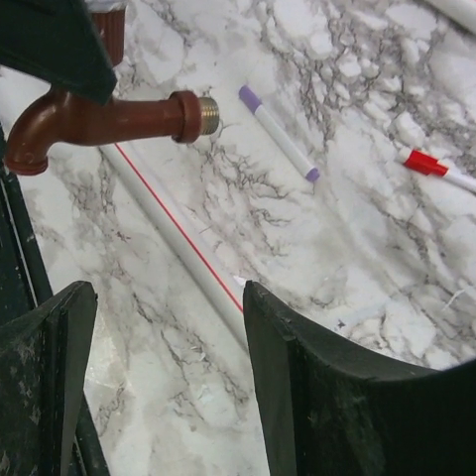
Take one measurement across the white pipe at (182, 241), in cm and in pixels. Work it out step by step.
Actual size ≈ 2.6 cm
Edges: (173, 249), (197, 232)
Size in the image = √((197 - 173)² + (249 - 232)²) = 29 px
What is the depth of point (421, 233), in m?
0.329
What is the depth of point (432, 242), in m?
0.325
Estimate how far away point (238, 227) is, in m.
0.348
